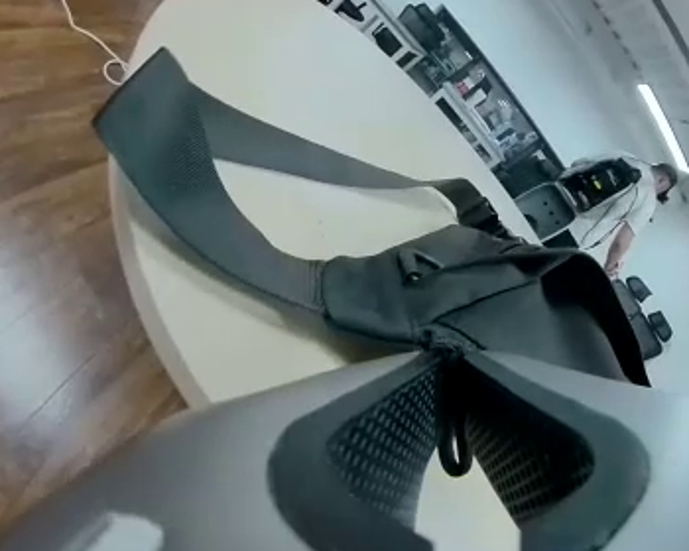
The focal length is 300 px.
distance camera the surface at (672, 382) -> Roughly 172.2 cm.
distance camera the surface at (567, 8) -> Roughly 186.2 cm.
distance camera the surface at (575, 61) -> Roughly 255.3 cm.
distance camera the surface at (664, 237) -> Roughly 244.1 cm.
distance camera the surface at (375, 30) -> Roughly 297.2 cm.
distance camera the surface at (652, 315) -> Roughly 201.0 cm.
